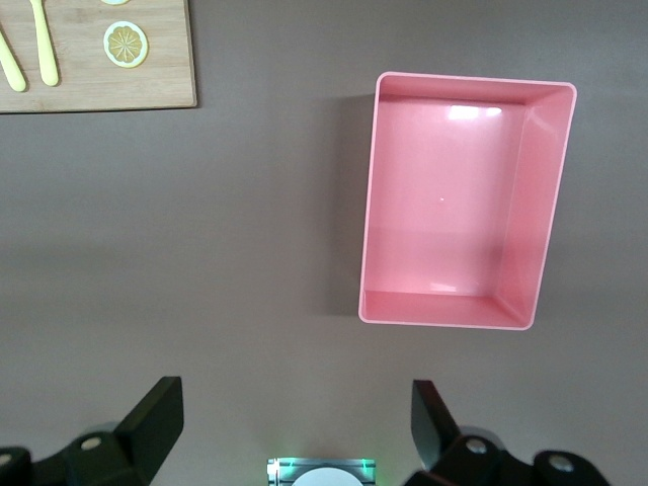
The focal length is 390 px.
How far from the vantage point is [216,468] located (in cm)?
71.1

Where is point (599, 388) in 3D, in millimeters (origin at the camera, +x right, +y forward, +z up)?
(470, 667, -247)

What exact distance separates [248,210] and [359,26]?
306 mm

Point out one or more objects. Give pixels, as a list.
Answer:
- bin (370, 203)

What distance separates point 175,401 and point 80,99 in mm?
571

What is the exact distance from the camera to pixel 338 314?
639 millimetres

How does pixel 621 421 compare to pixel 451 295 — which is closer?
pixel 451 295

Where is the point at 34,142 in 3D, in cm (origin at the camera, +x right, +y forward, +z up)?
(-43.5, 57.9, 15.3)

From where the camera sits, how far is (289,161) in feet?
1.92

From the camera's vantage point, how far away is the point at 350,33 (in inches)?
21.38

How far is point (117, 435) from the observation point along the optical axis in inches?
4.48

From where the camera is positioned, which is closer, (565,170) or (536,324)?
(565,170)

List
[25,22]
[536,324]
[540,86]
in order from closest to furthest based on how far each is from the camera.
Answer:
[540,86]
[25,22]
[536,324]

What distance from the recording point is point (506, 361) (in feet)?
2.15

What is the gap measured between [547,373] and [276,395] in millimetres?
463

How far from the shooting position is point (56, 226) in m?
0.61

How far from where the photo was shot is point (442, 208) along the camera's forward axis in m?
0.60

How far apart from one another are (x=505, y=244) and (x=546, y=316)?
14.6cm
